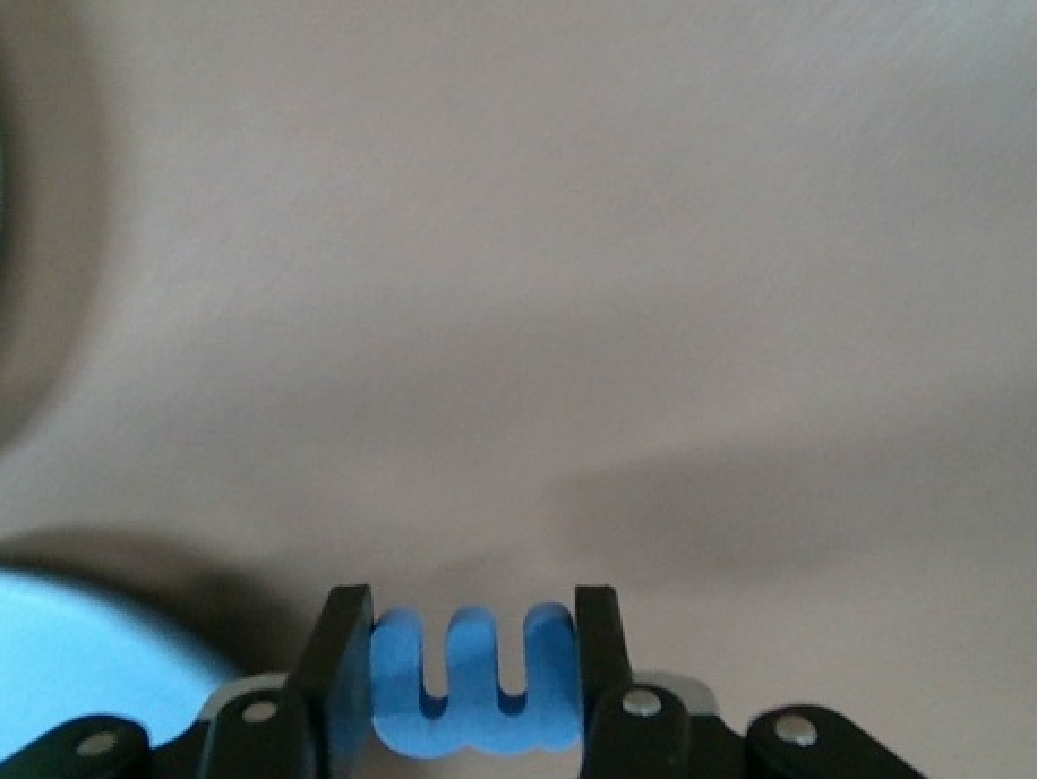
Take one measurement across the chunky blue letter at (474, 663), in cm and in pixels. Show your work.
Actual size ≈ 2.2 cm
Edge pixels: (472, 609), (478, 751)
Size in the image = sqrt((478 - 472)^2 + (751 - 609)^2) = 142 px
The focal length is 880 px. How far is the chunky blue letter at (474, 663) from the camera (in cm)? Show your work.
Distance from the camera = focal length * actual size / size in the image = 880 * 2.2 / 142 = 13.6 cm
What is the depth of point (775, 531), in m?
0.210
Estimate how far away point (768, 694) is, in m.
0.215
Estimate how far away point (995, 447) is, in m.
0.200
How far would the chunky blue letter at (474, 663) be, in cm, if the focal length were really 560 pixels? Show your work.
Distance from the camera = focal length * actual size / size in the image = 560 * 2.2 / 142 = 8.7 cm
